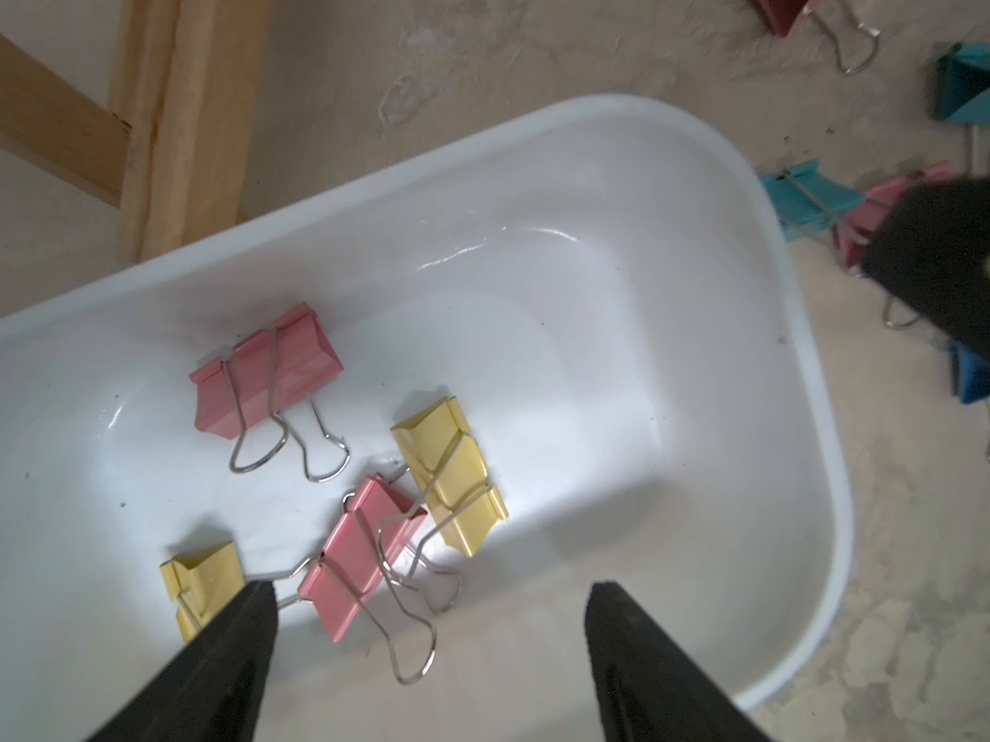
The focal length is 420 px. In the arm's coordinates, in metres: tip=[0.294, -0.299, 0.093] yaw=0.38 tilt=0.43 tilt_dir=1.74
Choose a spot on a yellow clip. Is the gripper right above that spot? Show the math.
Yellow clip: at (428, 433)
Where the gripper would land: (421, 500)
Offset right in the image ~ 0.003 m
Offset up in the image ~ 0.024 m
Image right, in the arm's axes = (cos(yaw), sin(yaw)) = (cos(0.38), sin(0.38)) = (0.929, 0.371)
Image up, in the arm's axes = (-sin(yaw), cos(yaw)) = (-0.371, 0.929)
Move = offset right * image right + offset up * image up = 0.003 * (0.929, 0.371) + 0.024 * (-0.371, 0.929) = (-0.006, 0.023) m
New position = tip + move = (0.294, -0.299) + (-0.006, 0.023) = (0.288, -0.276) m
Distance to move = sqrt((-0.006)**2 + 0.023**2) = 0.024 m
Lined up (within 0.02 m)? 0.024 >= 0.02, so no
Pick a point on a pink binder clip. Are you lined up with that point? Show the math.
Pink binder clip: at (283, 363)
Where the gripper would land: (421, 500)
Offset right in the image ~ -0.049 m
Offset up in the image ~ 0.048 m
Image right, in the arm's axes = (cos(yaw), sin(yaw)) = (cos(0.38), sin(0.38)) = (0.929, 0.371)
Image up, in the arm's axes = (-sin(yaw), cos(yaw)) = (-0.371, 0.929)
Move = offset right * image right + offset up * image up = -0.049 * (0.929, 0.371) + 0.048 * (-0.371, 0.929) = (-0.063, 0.026) m
New position = tip + move = (0.294, -0.299) + (-0.063, 0.026) = (0.231, -0.273) m
Distance to move = sqrt((-0.063)**2 + 0.026**2) = 0.068 m
Lined up (within 0.02 m)? 0.068 >= 0.02, so no
